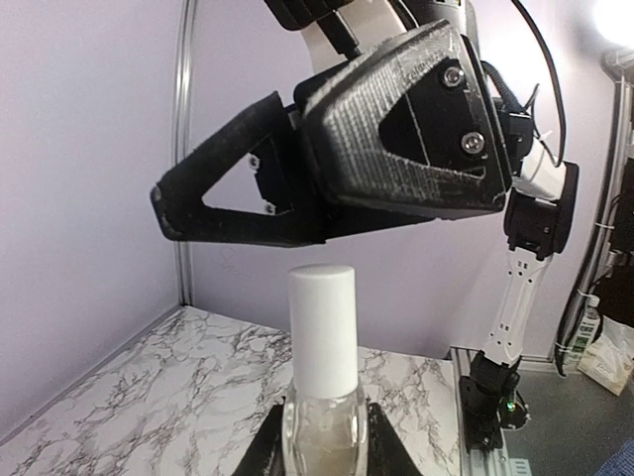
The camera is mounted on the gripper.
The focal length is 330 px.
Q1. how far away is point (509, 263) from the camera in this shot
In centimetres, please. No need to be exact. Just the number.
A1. 44

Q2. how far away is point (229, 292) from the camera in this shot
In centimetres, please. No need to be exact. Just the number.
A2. 87

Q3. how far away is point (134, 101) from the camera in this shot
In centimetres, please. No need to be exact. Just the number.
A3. 60

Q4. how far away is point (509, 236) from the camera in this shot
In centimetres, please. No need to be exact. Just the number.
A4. 43

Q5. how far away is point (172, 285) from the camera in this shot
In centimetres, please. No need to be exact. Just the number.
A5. 85

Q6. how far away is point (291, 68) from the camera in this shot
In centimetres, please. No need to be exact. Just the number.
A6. 66

